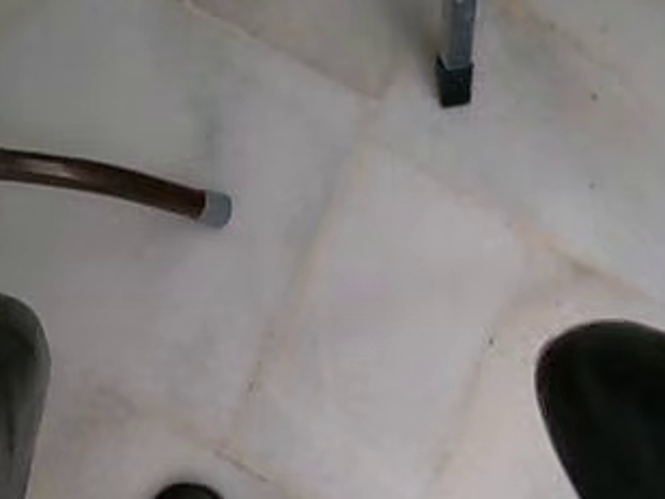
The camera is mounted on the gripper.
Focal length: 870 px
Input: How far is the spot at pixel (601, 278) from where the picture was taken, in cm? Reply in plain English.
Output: The spot at pixel (601, 278) is at a depth of 63.9 cm.
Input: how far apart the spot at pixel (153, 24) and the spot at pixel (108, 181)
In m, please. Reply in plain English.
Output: Straight-line distance, the spot at pixel (153, 24) to the spot at pixel (108, 181): 0.169 m.
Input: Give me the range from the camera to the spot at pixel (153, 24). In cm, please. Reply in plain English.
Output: From where the picture was taken, the spot at pixel (153, 24) is about 65.6 cm away.
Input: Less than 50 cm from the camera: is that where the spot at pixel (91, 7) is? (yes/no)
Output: no
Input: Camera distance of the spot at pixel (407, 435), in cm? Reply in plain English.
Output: Seen from the camera, the spot at pixel (407, 435) lies at a depth of 60.9 cm.
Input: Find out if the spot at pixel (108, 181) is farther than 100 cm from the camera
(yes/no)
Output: no
